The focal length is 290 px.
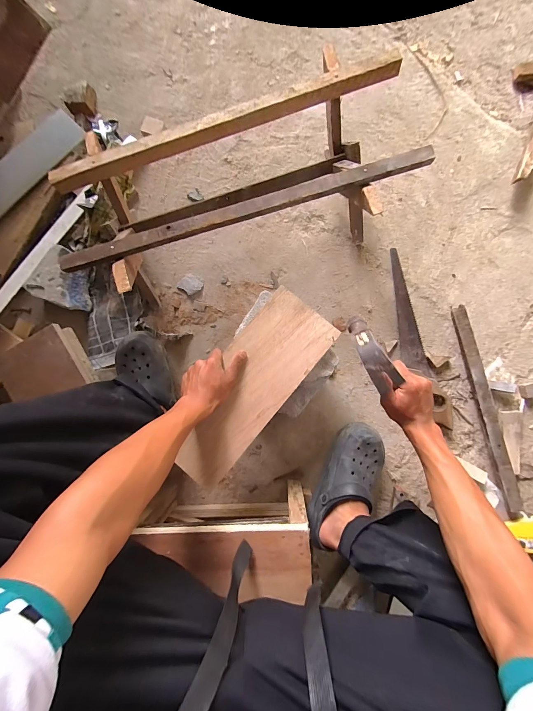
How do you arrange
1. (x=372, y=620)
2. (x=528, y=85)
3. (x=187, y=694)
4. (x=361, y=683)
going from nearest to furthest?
(x=187, y=694)
(x=361, y=683)
(x=372, y=620)
(x=528, y=85)

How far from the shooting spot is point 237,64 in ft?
2.462

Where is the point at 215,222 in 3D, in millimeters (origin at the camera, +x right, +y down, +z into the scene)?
(-92, -242, 519)

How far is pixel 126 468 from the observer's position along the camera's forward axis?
0.300 meters

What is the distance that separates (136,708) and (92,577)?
0.132 meters

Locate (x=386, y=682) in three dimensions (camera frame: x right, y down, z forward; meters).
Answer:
(0.129, 0.352, 0.308)

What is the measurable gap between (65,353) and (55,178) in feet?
1.179

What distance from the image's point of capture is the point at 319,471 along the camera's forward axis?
67.5cm

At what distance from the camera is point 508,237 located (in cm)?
68.3

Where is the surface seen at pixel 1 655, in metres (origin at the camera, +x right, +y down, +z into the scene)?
(-0.145, 0.165, 0.157)

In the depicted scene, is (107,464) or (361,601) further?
(361,601)

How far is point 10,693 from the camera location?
15.1cm

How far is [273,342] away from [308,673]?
0.435 m

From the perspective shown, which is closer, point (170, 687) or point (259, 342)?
point (170, 687)

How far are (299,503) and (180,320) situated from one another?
19.34 inches

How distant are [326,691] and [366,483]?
1.136ft

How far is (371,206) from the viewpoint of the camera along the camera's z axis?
505 millimetres

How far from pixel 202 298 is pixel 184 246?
14.2 cm

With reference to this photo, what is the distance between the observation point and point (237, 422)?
0.533 m

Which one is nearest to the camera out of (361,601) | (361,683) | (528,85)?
(361,683)

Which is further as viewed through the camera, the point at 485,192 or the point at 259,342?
the point at 485,192

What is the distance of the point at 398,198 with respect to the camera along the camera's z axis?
2.297 feet

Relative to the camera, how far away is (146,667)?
0.268m
